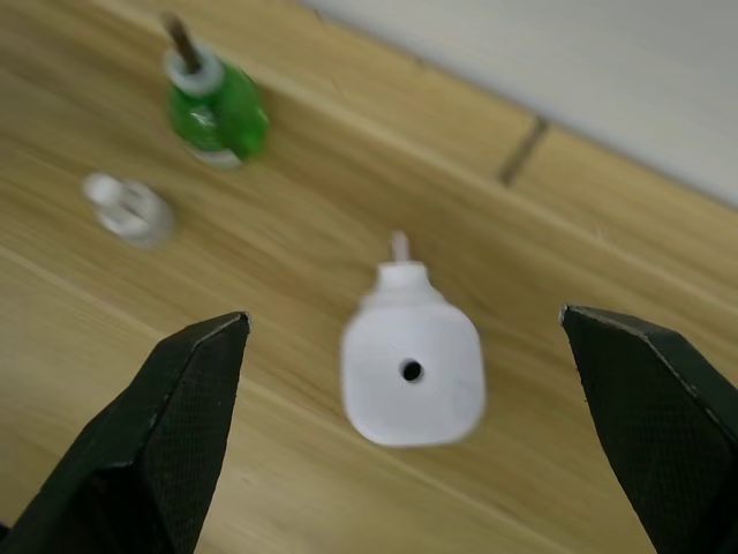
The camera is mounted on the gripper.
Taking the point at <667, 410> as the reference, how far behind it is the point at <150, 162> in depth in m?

0.163

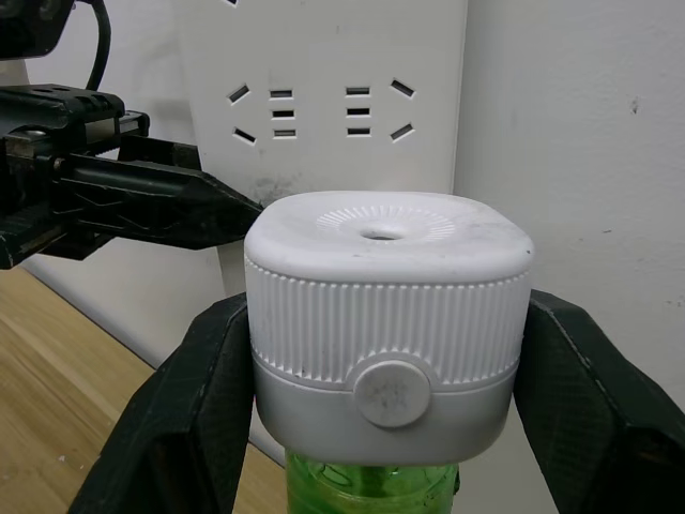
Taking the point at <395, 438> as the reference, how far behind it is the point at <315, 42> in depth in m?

0.046

